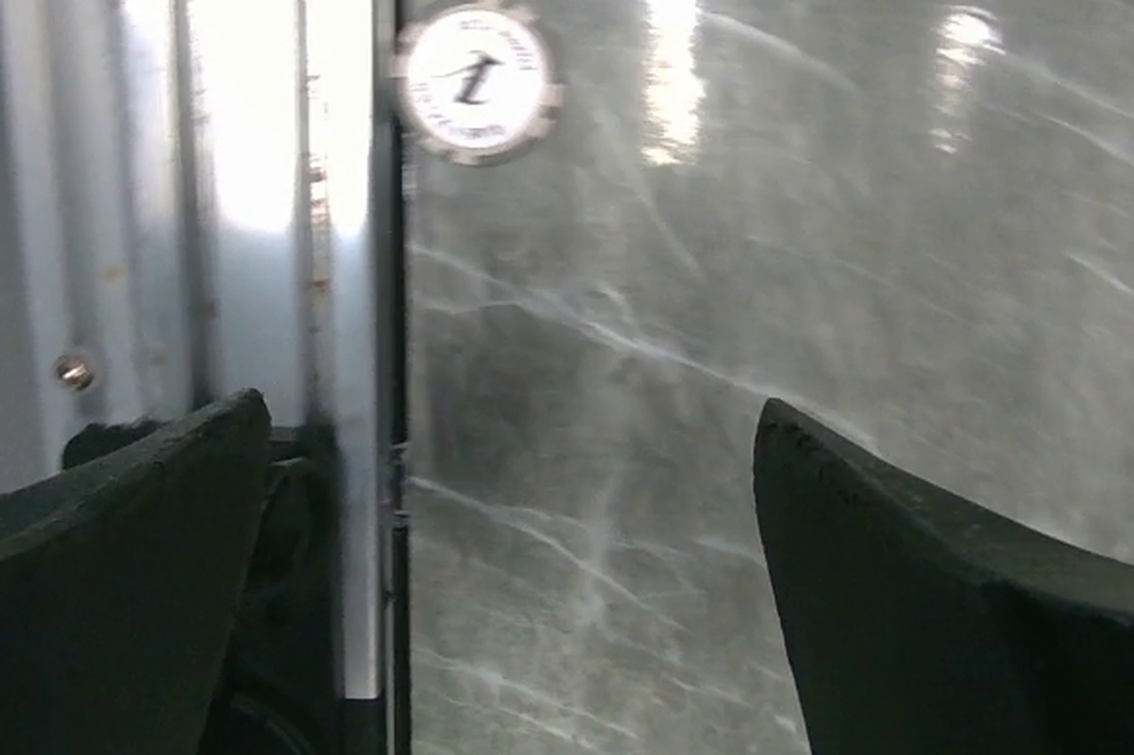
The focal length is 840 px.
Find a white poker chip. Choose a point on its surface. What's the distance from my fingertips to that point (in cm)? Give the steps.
Where the fingertips would meet: pixel (510, 410), depth ≈ 14.9 cm
White poker chip: pixel (482, 92), depth ≈ 20.2 cm
Forward = object depth - fingertip depth = 20.2 - 14.9 = 5.3 cm
Right of the fingertips ≈ -0.9 cm
Down from the fingertips ≈ -7.0 cm
Straight-line distance = sqrt(forward^2 + right^2 + down^2) = sqrt(5.3^2 + (-0.9)^2 + (-7.0)^2) = 8.8 cm
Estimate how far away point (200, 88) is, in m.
0.202
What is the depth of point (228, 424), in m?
0.126
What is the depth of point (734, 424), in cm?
22.0
